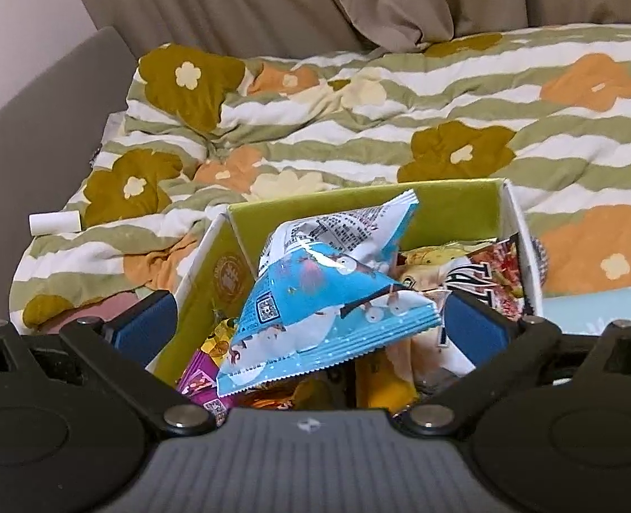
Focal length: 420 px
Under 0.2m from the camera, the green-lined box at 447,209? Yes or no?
no
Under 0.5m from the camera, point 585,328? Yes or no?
yes
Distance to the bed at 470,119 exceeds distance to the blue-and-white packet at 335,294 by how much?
about 0.643m
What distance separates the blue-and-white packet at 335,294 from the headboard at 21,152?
about 1.189m
